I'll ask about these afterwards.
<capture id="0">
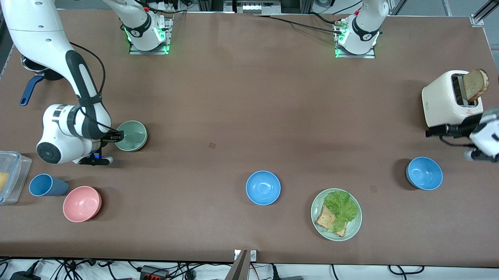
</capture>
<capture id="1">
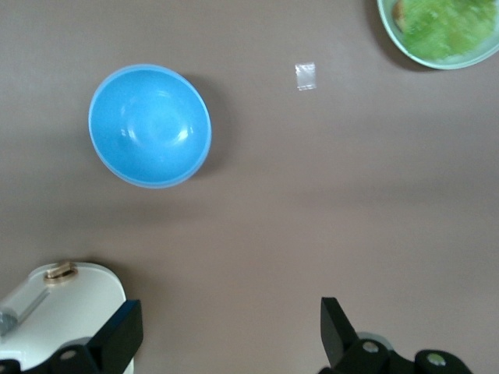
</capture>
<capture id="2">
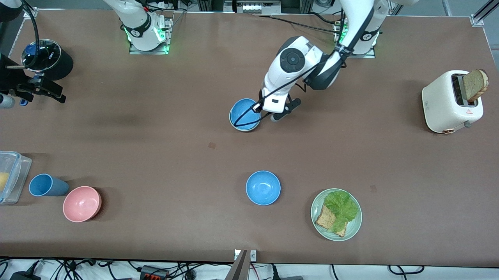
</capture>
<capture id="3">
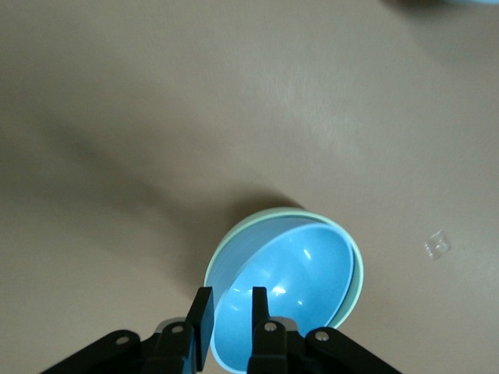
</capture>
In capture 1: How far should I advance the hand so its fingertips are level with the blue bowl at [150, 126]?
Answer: Roughly 22.6 centimeters
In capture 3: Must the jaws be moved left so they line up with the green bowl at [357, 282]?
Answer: No
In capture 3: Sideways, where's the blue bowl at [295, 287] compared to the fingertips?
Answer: 5.2 centimeters right
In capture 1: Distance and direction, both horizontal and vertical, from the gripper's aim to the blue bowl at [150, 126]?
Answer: 11.8 centimeters left and 12.4 centimeters up
